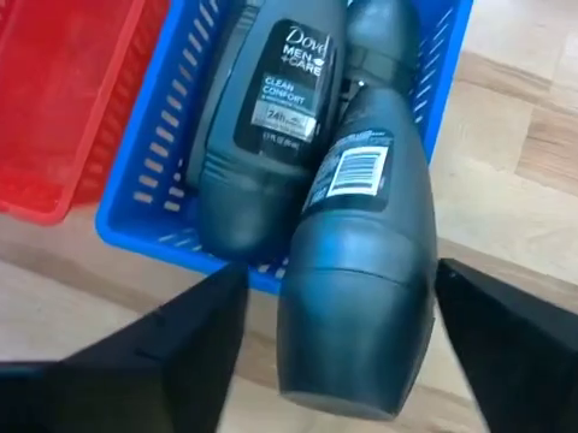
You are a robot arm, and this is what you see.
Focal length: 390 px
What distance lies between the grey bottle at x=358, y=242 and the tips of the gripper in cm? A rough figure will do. Roughly 2 cm.
